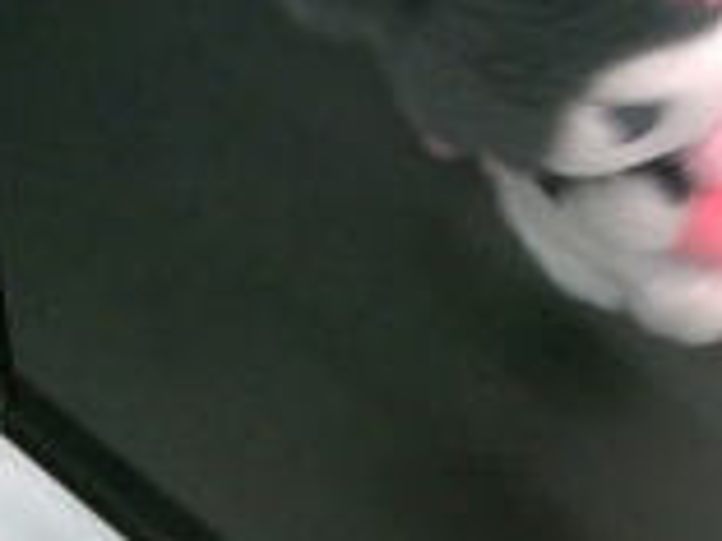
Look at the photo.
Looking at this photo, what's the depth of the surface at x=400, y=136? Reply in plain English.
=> From the viewpoint of this photo, the surface at x=400, y=136 is 247 mm away.
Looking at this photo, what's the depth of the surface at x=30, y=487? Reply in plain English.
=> From the viewpoint of this photo, the surface at x=30, y=487 is 222 mm away.
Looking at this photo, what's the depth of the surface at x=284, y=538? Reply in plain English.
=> From the viewpoint of this photo, the surface at x=284, y=538 is 210 mm away.
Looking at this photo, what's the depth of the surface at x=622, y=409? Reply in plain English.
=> From the viewpoint of this photo, the surface at x=622, y=409 is 213 mm away.
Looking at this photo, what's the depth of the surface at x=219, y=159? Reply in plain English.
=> From the viewpoint of this photo, the surface at x=219, y=159 is 250 mm away.
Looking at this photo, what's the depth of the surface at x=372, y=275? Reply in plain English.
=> From the viewpoint of this photo, the surface at x=372, y=275 is 232 mm away.
